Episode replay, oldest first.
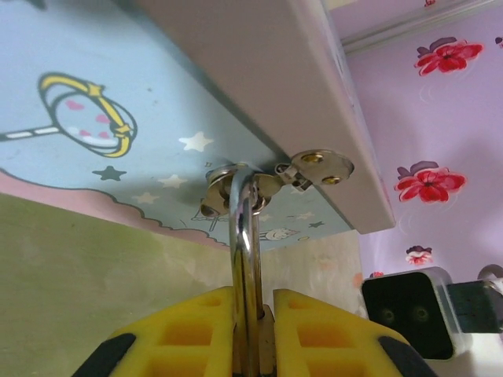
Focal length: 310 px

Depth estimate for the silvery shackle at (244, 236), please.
Roughly 7.6 centimeters
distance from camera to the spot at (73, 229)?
Roughly 10.0 centimeters
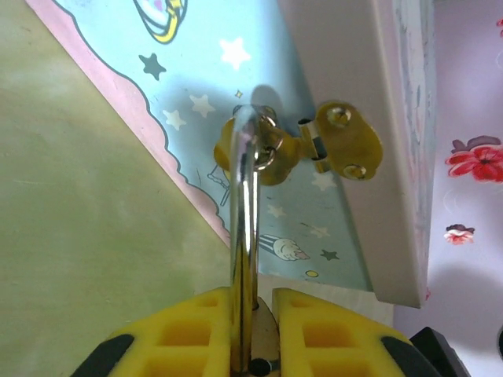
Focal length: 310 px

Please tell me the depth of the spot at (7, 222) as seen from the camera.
Roughly 6.8 centimeters
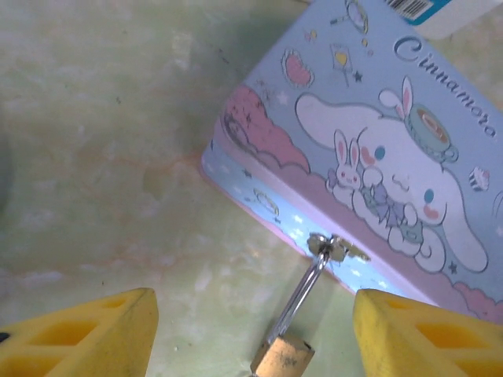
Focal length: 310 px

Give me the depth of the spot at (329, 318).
Roughly 20.5 centimeters
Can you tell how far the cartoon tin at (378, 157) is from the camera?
Roughly 15.0 centimeters
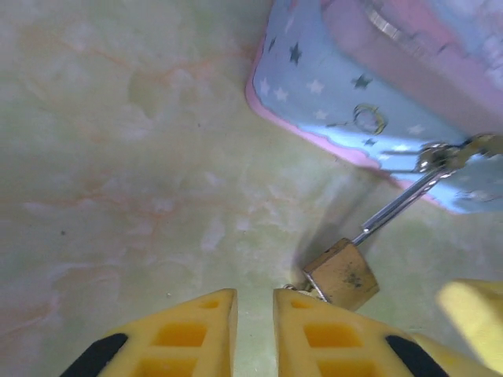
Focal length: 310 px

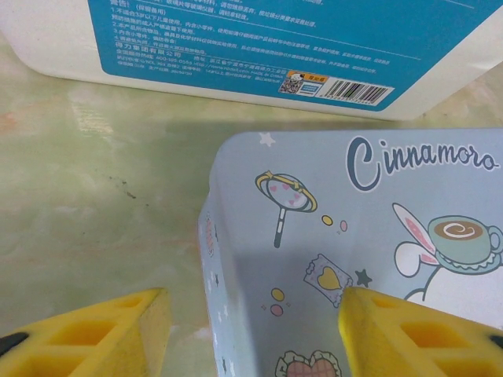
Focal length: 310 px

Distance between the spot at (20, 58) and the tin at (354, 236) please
Roughly 19.2 centimeters
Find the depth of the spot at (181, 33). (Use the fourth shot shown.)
Roughly 13.7 centimeters
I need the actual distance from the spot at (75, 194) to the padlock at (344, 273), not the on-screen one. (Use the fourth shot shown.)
Roughly 11.3 centimeters
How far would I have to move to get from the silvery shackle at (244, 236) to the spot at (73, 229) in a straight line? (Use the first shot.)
Roughly 6.1 centimeters
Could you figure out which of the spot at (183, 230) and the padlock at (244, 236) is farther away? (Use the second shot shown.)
The spot at (183, 230)
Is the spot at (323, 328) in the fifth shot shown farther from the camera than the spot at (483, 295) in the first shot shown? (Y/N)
N
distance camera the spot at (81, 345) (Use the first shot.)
Roughly 9.5 centimeters
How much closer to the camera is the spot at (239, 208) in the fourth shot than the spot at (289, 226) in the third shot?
3.8 centimeters
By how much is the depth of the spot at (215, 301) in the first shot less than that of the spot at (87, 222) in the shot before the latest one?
3.0 centimeters
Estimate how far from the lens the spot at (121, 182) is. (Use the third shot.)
Roughly 18.0 centimeters
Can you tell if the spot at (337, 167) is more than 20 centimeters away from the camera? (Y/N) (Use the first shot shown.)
N
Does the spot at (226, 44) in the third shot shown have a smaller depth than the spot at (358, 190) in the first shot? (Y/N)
N
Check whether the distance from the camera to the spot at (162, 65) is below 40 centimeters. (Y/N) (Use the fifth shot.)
Y
